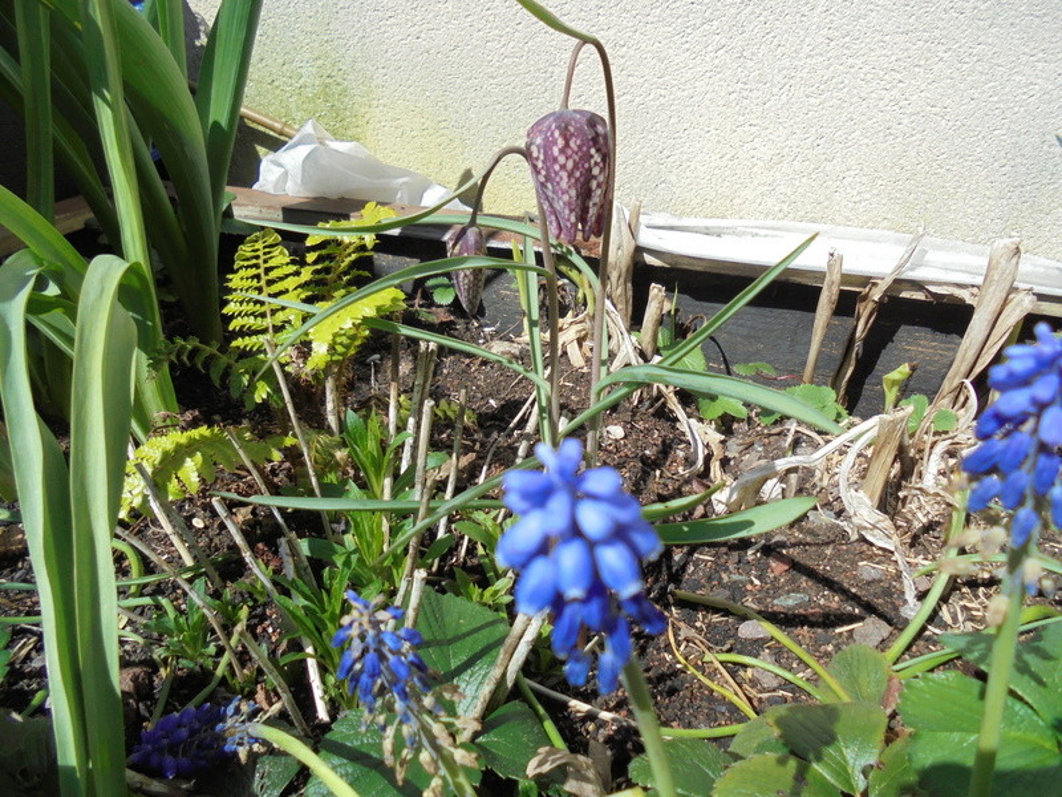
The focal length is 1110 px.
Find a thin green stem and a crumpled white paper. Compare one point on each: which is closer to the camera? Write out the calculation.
Thin green stem: pixel (773, 632), depth ≈ 52.6 cm
Crumpled white paper: pixel (343, 173), depth ≈ 80.5 cm
Comparison: 52.6 < 80.5
Answer: thin green stem
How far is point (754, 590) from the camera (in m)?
0.57
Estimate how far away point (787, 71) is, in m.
0.75
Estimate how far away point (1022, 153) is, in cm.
73.9
